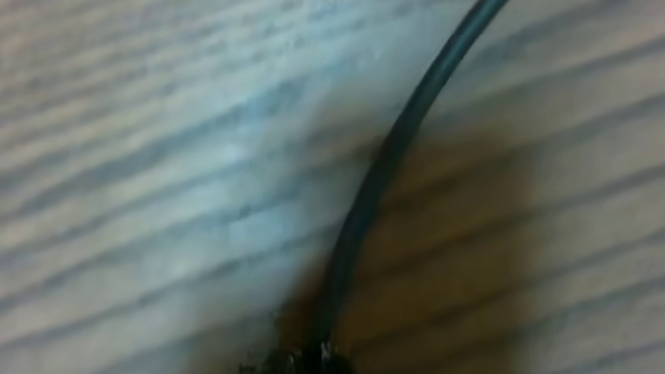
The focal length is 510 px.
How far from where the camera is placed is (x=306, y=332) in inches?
3.84

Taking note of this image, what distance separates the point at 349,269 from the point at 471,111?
0.037m

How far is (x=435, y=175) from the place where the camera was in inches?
3.73

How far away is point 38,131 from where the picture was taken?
0.099m

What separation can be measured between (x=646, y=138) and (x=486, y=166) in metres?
0.029

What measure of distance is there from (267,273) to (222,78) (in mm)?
38

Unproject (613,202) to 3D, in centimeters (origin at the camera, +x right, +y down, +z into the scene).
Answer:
(5.1, 0.3, 9.3)

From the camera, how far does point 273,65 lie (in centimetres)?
9.5

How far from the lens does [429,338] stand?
96mm

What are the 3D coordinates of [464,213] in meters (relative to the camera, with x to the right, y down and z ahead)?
(0.024, 0.005, 0.095)

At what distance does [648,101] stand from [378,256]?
55mm

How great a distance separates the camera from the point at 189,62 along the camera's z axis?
0.316 ft

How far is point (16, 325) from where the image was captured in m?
0.101

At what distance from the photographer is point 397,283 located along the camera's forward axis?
0.315 feet

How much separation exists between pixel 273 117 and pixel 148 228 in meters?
0.032

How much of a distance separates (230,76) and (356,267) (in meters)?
0.043

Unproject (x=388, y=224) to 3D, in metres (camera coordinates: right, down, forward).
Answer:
(0.010, 0.007, 0.096)

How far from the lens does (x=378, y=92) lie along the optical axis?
0.094 m
